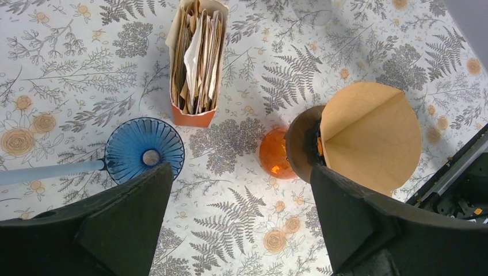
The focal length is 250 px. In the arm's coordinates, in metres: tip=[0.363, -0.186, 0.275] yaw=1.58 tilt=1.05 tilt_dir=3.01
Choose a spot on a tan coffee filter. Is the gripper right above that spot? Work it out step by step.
Tan coffee filter: at (370, 127)
Spot straight below the gripper: (205, 177)
Error right in the picture: about 0.160 m
Error up in the picture: about 0.052 m
Picture right, in the arm's axes = (cos(yaw), sin(yaw)) = (cos(1.58), sin(1.58)) = (-0.009, 1.000)
Picture up, in the arm's axes = (-sin(yaw), cos(yaw)) = (-1.000, -0.009)
Move = error right * picture right + error up * picture up = 0.160 * (-0.009, 1.000) + 0.052 * (-1.000, -0.009) = (-0.053, 0.160) m
Target = tip + move = (0.363, -0.186) + (-0.053, 0.160) = (0.310, -0.026) m
Length of the move = sqrt((-0.053)^2 + 0.160^2) = 0.169 m
Lined up (within 0.02 m)? 0.169 >= 0.02, so no
